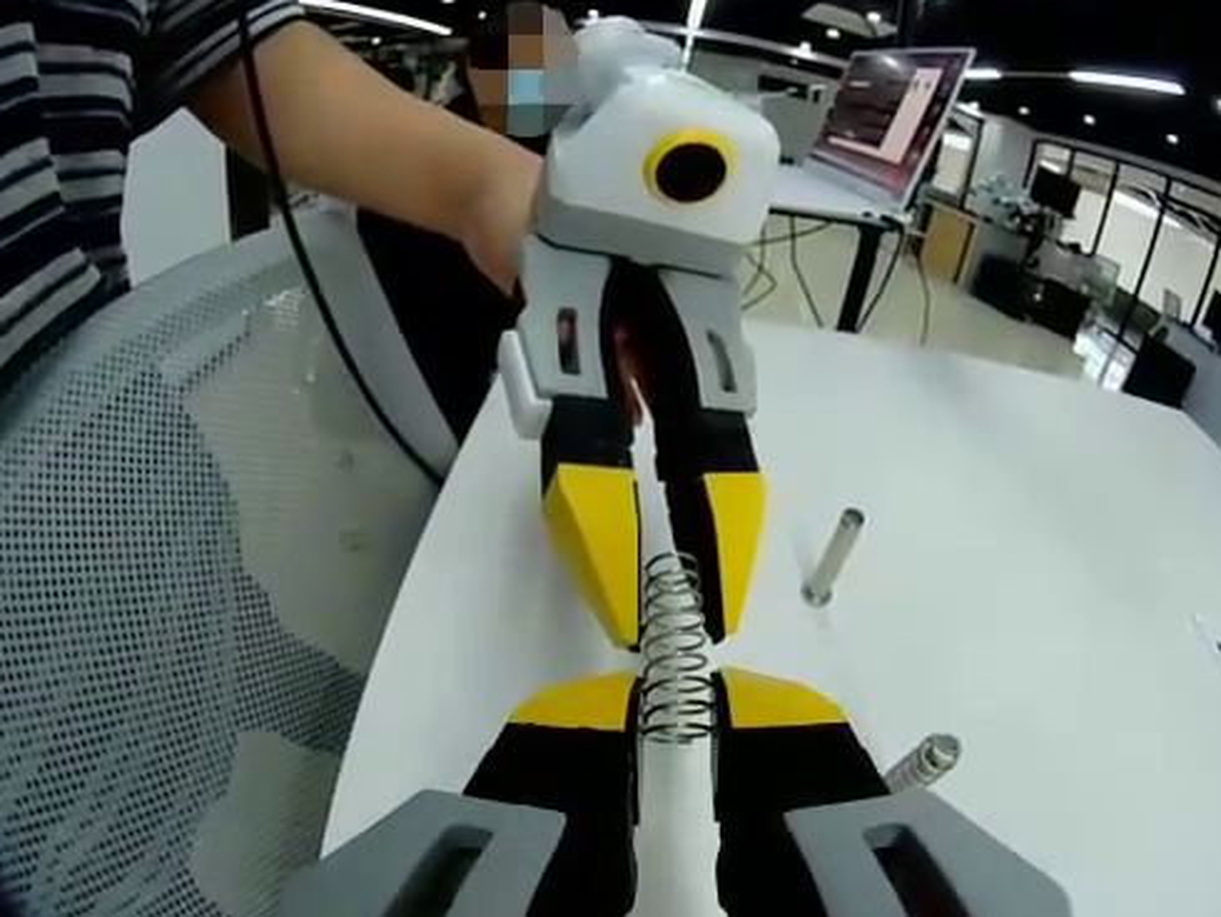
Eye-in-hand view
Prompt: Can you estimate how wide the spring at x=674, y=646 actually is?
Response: 0.7 inches

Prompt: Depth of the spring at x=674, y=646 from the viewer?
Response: 5.0 inches

